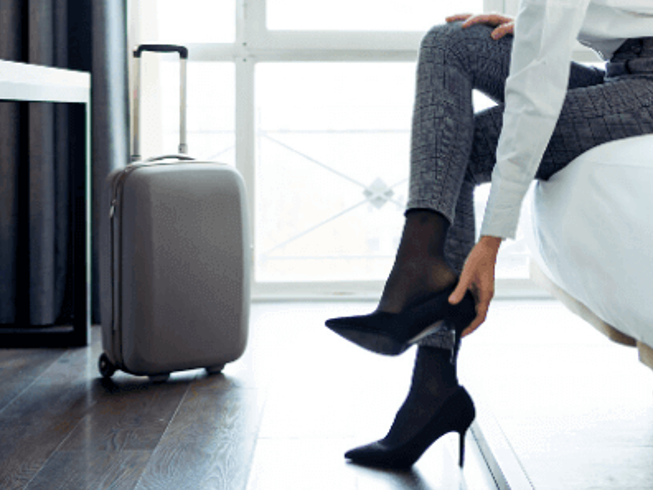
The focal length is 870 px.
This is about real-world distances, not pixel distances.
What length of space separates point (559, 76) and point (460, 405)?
521mm

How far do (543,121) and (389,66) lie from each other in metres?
2.10

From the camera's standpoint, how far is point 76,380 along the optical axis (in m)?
1.95

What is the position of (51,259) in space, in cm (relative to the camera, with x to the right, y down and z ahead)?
(-80, 4, 254)

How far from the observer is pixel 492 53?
1303 millimetres

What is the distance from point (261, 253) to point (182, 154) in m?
1.10

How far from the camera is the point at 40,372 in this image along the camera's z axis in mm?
2021

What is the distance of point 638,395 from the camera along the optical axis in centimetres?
178

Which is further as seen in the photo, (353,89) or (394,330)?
(353,89)

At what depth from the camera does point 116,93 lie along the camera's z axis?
102 inches

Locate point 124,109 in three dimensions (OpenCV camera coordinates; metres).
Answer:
(-0.61, -0.41, 2.64)

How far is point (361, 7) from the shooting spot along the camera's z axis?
3.03 m

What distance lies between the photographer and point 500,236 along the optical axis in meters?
1.13

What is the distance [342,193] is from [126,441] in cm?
200

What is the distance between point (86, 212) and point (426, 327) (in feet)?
4.67

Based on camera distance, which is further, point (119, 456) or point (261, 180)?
point (261, 180)

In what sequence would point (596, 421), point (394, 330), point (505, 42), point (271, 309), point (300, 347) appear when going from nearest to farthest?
point (394, 330)
point (505, 42)
point (596, 421)
point (300, 347)
point (271, 309)

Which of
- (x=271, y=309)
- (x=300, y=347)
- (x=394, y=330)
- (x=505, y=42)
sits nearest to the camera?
(x=394, y=330)

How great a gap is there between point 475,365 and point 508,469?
0.82 metres

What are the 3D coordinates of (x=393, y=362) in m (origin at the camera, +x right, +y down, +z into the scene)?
(0.16, 0.28, 2.10)

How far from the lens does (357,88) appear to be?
3228 mm

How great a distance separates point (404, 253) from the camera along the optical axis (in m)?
1.15

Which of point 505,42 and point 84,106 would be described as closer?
point 505,42
